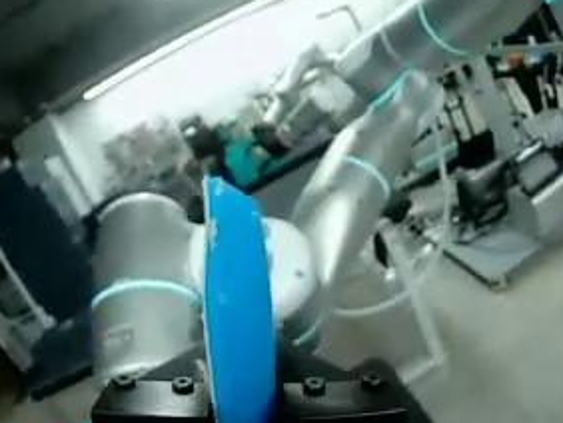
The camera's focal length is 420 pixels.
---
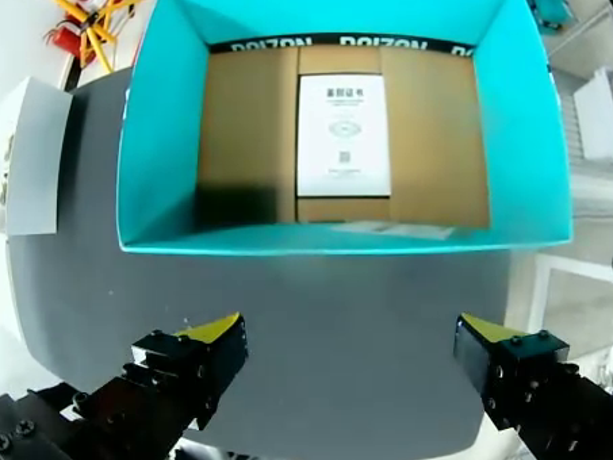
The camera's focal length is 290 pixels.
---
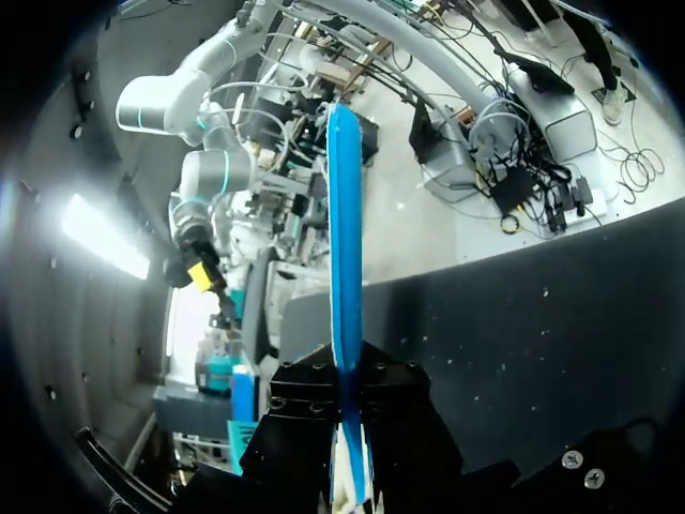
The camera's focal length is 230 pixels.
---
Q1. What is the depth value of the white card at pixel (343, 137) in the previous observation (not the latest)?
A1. 34 centimeters

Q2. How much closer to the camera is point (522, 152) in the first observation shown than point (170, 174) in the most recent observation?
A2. 163 centimeters

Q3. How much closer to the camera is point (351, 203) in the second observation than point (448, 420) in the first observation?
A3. 91 centimeters

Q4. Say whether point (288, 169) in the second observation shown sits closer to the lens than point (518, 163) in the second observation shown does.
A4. no

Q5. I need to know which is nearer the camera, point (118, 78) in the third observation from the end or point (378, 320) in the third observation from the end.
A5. point (378, 320) in the third observation from the end

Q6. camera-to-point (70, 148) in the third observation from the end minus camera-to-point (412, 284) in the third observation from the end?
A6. 372 centimeters

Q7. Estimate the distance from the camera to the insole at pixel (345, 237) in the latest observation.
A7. 7 centimeters

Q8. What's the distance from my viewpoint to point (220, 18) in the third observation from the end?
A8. 479 centimeters

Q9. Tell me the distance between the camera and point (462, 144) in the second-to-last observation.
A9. 31 centimeters

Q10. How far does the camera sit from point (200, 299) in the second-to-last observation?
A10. 38 centimeters

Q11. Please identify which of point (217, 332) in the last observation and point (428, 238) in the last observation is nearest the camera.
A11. point (428, 238) in the last observation

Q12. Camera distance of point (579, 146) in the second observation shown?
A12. 80 centimeters

